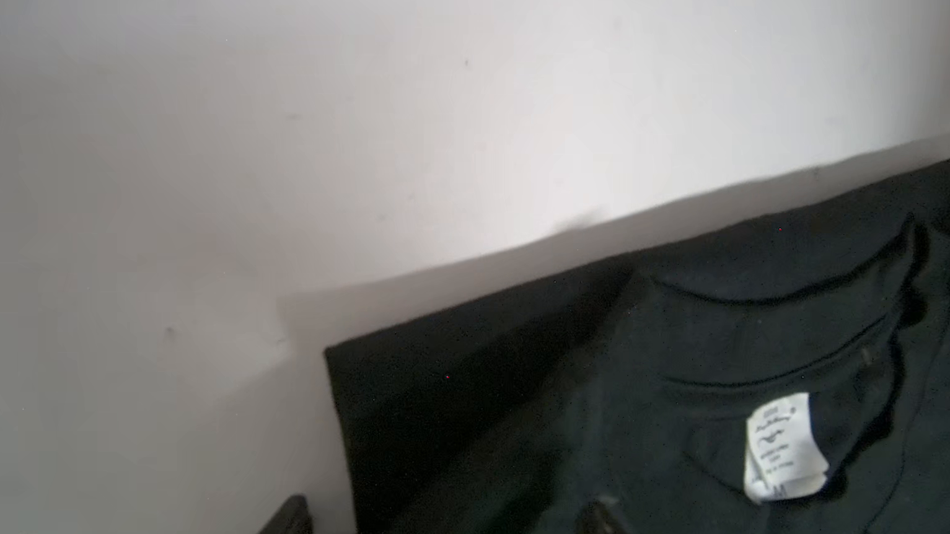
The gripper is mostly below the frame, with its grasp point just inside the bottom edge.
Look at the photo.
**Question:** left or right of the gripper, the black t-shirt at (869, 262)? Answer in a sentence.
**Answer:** To bring the tool in line with the black t-shirt at (869, 262), nudge it right.

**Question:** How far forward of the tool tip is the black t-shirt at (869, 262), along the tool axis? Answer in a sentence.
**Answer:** In the gripper's forward direction, the gap from the tips to the black t-shirt at (869, 262) measures 0.068 m.

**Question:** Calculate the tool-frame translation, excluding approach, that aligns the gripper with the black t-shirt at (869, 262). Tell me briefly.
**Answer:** It's 0.145 m right and 0.029 m up.

